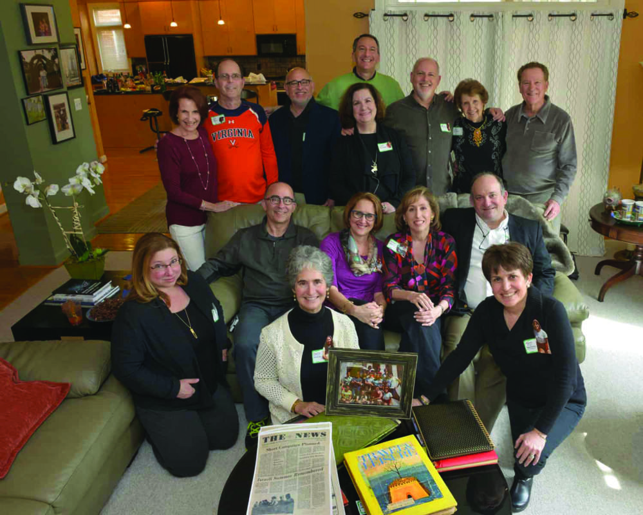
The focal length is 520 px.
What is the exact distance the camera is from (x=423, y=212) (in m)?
2.63

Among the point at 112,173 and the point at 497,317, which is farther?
the point at 112,173

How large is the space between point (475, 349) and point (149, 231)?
13.8 feet

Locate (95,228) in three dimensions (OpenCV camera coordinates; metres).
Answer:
(-2.39, -0.31, 5.55)

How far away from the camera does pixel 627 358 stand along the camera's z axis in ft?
10.2

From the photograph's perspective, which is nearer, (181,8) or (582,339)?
(582,339)

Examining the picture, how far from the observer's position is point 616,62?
423 centimetres

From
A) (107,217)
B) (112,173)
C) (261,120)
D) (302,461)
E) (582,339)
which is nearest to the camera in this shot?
(302,461)

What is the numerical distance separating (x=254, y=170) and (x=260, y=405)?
151 cm

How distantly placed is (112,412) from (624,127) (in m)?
4.45

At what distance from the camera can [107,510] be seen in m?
2.21

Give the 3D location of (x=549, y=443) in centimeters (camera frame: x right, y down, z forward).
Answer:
(91, 75, 210)

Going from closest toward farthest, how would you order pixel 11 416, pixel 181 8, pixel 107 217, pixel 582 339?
pixel 11 416 < pixel 582 339 < pixel 107 217 < pixel 181 8

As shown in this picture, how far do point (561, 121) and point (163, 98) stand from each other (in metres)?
7.40

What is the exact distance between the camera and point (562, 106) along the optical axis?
438 centimetres

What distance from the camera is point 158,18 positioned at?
1023cm

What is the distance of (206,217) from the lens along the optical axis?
3309 millimetres

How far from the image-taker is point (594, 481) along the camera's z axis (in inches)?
89.4

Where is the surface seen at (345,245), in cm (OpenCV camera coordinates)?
(13, -6, 278)

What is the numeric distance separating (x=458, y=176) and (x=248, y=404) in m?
1.99

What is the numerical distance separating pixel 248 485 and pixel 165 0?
10.5m

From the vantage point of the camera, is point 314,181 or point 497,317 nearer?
point 497,317

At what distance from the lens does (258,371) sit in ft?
7.43
